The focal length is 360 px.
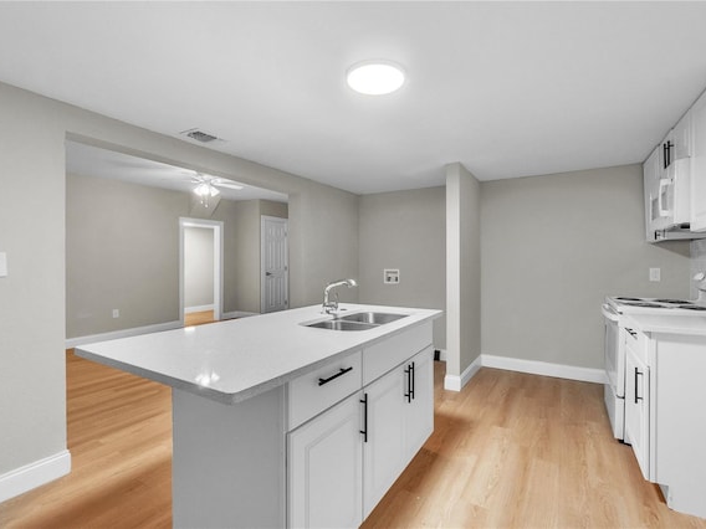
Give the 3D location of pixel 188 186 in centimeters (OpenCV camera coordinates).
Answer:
(-267, -127, 599)

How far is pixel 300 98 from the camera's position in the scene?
7.40 ft

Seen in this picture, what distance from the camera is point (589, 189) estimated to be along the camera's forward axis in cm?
384

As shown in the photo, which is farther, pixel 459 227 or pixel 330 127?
pixel 459 227

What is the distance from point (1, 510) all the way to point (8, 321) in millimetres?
969

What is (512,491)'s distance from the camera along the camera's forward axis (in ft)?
6.58

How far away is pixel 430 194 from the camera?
485 centimetres

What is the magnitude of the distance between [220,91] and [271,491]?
2082mm

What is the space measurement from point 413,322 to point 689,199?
192 cm

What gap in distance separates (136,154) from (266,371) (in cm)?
238

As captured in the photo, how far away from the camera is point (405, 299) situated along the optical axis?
16.4 ft

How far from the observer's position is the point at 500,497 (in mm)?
1953

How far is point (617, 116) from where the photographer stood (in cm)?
246

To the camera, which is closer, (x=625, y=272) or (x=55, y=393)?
(x=55, y=393)

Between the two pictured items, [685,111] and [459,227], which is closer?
[685,111]

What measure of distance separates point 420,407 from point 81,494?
1971 millimetres

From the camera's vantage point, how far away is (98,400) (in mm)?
3321

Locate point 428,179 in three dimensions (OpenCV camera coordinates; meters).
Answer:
(0.91, -1.03, 4.39)

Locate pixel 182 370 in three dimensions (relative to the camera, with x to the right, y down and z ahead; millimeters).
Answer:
(-571, 356, 1232)

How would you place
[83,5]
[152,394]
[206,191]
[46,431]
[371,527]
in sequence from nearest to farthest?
[83,5]
[371,527]
[46,431]
[152,394]
[206,191]

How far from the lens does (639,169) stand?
362 centimetres

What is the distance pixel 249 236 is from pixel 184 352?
614cm

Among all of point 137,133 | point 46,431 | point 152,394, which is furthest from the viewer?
point 152,394
